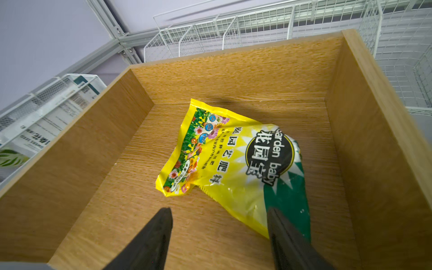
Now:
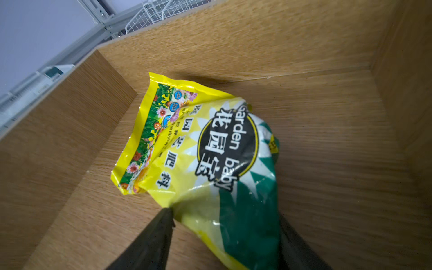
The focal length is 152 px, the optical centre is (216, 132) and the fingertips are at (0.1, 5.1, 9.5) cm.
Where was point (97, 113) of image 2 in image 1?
[125, 117]
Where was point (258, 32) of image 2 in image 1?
[255, 72]
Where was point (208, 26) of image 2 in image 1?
[221, 64]
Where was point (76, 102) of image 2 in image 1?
[113, 108]
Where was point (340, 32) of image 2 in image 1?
[305, 78]
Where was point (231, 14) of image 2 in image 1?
[238, 59]
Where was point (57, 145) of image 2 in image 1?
[98, 140]
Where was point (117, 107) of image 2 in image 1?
[139, 114]
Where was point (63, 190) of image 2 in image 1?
[98, 176]
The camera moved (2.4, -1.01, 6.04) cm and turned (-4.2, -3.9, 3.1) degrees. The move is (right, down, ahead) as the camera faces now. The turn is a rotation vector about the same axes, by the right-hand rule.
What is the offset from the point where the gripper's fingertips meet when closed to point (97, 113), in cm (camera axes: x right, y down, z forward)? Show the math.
Match in image 1: (125, 117)
Lens distortion: small
Without the rotation = (125, 117) rotated by (4.2, 3.9, -3.1) degrees = (137, 111)
Disparity in x = 137 - 97 = 40 px
Pixels from centre = 137 - 216 = -79 px
Depth = (focal length * move right - pixels from centre * move ahead) / disparity = (152 * 2.4 - (-79) * 6.04) / 40 = (364.8 - (-477.16)) / 40 = 841.96 / 40 = 21.0 cm
Right of the camera: about -16.6 cm
Down from the camera: about -2.5 cm
From the fingertips = (right, down, depth) - fingertips = (-16.6, -2.5, 21.0) - (0.1, 5.1, 9.5) = (-16.7, -7.6, 11.5) cm
Is that point where the fingertips would close? no
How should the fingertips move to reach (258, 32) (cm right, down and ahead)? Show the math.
Match in image 1: (255, 72)
Lens distortion: small
Without the rotation = (255, 72) rotated by (4.2, 3.9, -3.1) degrees = (264, 55)
Disparity in y = 55 - 32 = 23 px
Pixels from centre = 55 - 132 = -77 px
Depth = (focal length * move down - pixels from centre * move ahead) / disparity = (152 * (-1.01) - (-77) * 6.04) / 23 = (-153.52 - (-465.08)) / 23 = 311.56 / 23 = 13.5 cm
Right of the camera: about 3.8 cm
Down from the camera: about -8.3 cm
From the fingertips = (right, down, depth) - fingertips = (3.8, -8.3, 13.5) - (0.1, 5.1, 9.5) = (3.7, -13.4, 4.0) cm
Is that point where the fingertips would close? no
